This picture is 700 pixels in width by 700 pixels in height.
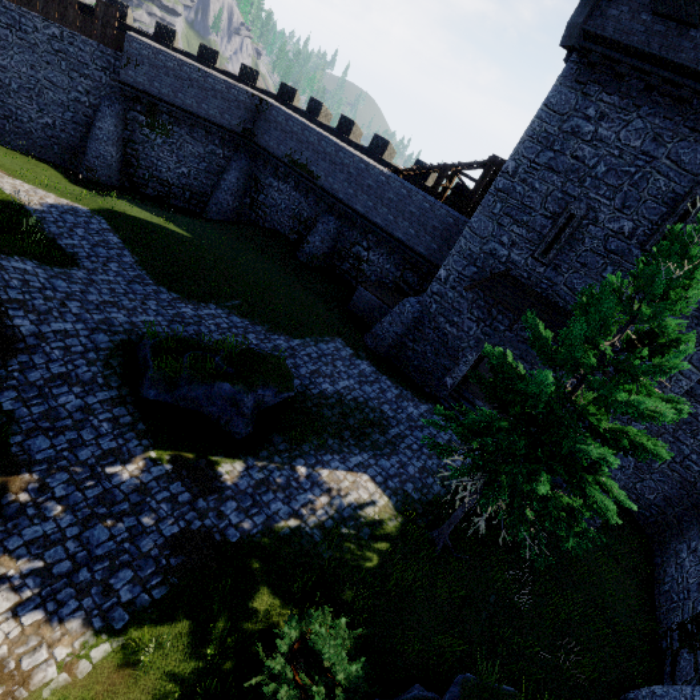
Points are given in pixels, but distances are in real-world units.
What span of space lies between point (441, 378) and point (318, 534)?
1061cm

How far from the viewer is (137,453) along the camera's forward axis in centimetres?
1077

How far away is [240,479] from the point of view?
37.8 ft

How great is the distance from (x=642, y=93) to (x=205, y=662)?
19.6 meters

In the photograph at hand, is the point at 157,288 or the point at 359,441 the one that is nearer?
the point at 359,441

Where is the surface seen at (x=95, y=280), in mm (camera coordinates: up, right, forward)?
(2564, -9325, 15147)

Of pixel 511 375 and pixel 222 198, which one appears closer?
pixel 511 375

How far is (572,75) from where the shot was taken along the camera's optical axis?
49.0ft

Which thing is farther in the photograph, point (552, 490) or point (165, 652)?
point (552, 490)

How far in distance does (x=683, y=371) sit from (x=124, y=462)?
17.8m

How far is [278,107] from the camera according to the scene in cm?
2564

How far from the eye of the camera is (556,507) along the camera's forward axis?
10.0 m

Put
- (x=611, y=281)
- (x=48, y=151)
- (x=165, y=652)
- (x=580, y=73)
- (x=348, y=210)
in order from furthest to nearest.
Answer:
(x=48, y=151) → (x=348, y=210) → (x=580, y=73) → (x=611, y=281) → (x=165, y=652)

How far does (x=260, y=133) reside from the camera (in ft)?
88.1

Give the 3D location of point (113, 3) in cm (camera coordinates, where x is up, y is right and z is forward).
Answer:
(2188, -1492, 2580)

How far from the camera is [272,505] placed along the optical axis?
11.4m

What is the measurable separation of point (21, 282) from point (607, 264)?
19.5 meters

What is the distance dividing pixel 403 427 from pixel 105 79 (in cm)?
2712

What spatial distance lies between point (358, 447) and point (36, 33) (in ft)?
96.7

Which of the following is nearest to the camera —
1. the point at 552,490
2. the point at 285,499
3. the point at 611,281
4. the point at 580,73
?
the point at 611,281

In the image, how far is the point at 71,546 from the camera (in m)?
8.57

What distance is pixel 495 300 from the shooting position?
17387mm

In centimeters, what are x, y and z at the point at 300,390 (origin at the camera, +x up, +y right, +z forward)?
(-151, -191, 1602)
